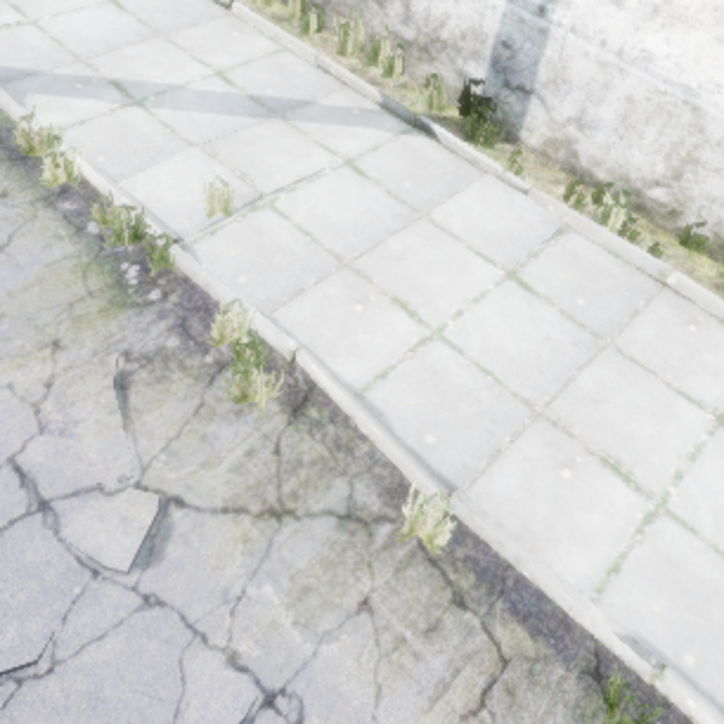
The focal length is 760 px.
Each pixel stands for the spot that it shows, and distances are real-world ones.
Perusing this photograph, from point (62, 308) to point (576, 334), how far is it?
3971 millimetres

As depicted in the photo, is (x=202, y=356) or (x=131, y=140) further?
(x=131, y=140)

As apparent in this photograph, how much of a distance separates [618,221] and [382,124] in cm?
264

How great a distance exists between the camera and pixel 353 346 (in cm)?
578

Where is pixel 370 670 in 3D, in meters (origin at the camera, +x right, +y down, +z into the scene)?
(0.06, 1.63, 4.40)

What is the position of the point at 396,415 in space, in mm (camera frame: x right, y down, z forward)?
(250, 338, 5440)

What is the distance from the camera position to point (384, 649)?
14.7ft

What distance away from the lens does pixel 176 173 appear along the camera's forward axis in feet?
22.1

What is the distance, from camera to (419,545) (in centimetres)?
487

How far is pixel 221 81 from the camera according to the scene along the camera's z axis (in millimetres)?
7845

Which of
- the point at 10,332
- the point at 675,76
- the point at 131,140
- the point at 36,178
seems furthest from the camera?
the point at 131,140

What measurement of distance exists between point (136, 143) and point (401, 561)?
15.1 ft

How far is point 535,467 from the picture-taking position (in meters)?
5.30

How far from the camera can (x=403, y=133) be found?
7614mm

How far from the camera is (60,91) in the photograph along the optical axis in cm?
741

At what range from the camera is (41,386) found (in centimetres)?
528

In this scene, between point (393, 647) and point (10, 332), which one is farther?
point (10, 332)

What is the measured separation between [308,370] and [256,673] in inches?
78.4

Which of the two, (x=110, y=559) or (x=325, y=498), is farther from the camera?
(x=325, y=498)

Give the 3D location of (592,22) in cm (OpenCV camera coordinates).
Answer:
(209, -308, 638)

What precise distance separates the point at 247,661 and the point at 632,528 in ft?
8.32

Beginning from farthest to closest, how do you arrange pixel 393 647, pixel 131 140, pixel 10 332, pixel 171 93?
pixel 171 93 > pixel 131 140 > pixel 10 332 > pixel 393 647

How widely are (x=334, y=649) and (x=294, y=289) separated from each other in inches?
107
